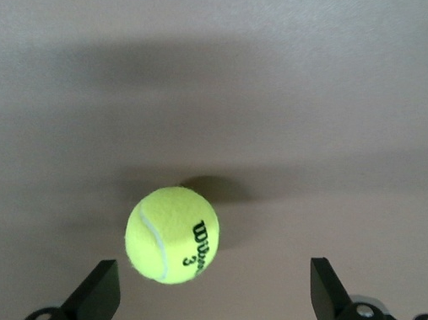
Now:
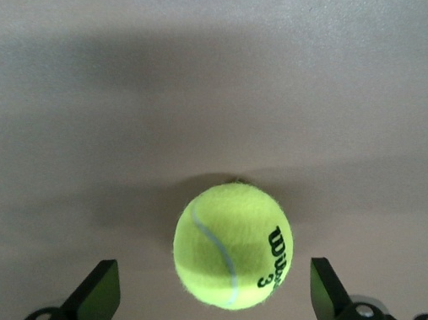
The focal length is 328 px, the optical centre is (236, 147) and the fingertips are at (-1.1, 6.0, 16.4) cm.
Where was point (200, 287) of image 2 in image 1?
[142, 265]
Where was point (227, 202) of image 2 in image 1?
[164, 201]
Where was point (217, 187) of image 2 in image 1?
[164, 188]
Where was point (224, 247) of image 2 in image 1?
[158, 235]
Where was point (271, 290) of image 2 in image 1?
[196, 269]
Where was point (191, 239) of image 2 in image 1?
[135, 228]
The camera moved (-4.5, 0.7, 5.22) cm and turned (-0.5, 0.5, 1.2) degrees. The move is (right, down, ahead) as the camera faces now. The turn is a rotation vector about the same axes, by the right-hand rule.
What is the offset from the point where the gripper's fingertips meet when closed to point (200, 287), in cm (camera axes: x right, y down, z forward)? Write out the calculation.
Match in image 1: (142, 265)
Lens distortion: small
With the camera's turn undone = (142, 265) rotated by (0.5, -0.5, -1.2) degrees = (142, 264)
Disparity in x = 142 − 200 = -58 px
Pixels from centre = 142 − 236 = -94 px
Depth = (focal length × move right − pixels from centre × move ahead) ÷ disparity = (328 × (-4.5) − (-94) × 5.22) ÷ (-58) = (-1476 − (-490.68)) ÷ (-58) = -985.32 ÷ (-58) = 17.0 cm
Right of the camera = (x − centre x) × depth ÷ focal length = (200 − 236) × 17.0 ÷ 328 = -1.9 cm
Down from the camera = (y − centre y) × depth ÷ focal length = (287 − 147) × 17.0 ÷ 328 = 7.3 cm
Offset = (right, down, depth) − fingertips = (-1.9, 7.3, 17.0) − (-1.1, 6.0, 16.4) = (-0.8, 1.3, 0.6) cm
Between the fingers? maybe
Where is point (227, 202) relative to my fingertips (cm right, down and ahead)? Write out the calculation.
Match in image 1: (164, 201)
Lens distortion: small
With the camera's turn undone = (164, 201) rotated by (0.5, -0.5, -1.2) degrees = (162, 200)
Disparity in x = 162 − 227 = -65 px
Pixels from centre = 162 − 236 = -74 px
Depth = (focal length × move right − pixels from centre × move ahead) ÷ disparity = (328 × (-4.5) − (-74) × 5.22) ÷ (-65) = (-1476 − (-386.28)) ÷ (-65) = -1089.72 ÷ (-65) = 16.8 cm
Right of the camera = (x − centre x) × depth ÷ focal length = (227 − 236) × 16.8 ÷ 328 = -0.5 cm
Down from the camera = (y − centre y) × depth ÷ focal length = (202 − 147) × 16.8 ÷ 328 = 2.8 cm
Offset = (right, down, depth) − fingertips = (-0.5, 2.8, 16.8) − (-1.1, 6.0, 16.4) = (0.6, -3.2, 0.4) cm
Between the fingers? no
